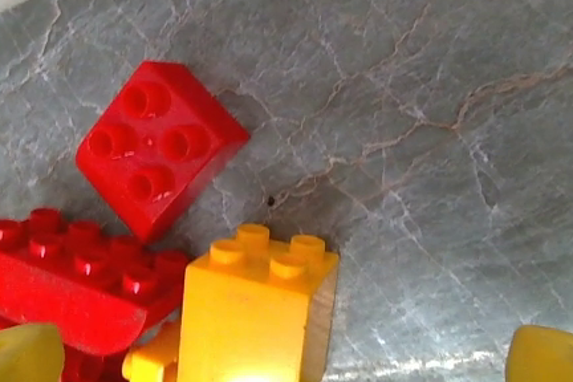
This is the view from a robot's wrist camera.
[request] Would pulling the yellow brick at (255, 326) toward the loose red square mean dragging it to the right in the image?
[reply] No
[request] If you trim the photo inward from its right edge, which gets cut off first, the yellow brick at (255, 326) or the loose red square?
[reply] The yellow brick
